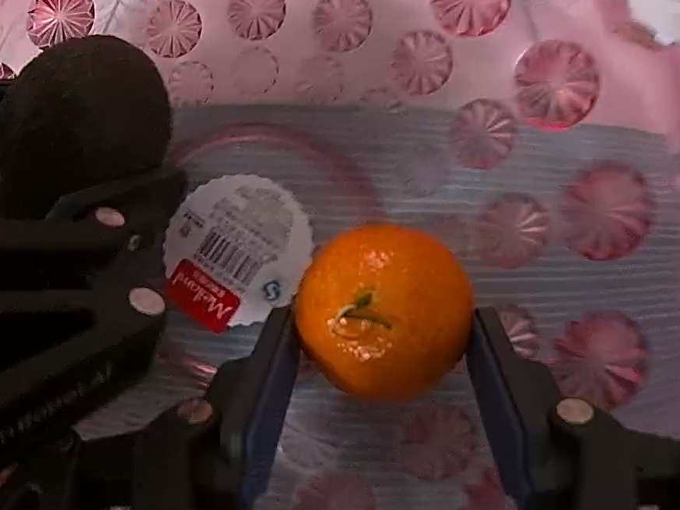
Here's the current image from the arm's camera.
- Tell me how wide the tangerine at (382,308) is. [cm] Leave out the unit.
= 4.3
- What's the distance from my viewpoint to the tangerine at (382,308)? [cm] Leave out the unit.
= 10.7
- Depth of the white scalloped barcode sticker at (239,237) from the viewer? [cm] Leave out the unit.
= 15.9
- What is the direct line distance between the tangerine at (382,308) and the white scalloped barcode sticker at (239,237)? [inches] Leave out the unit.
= 2.9
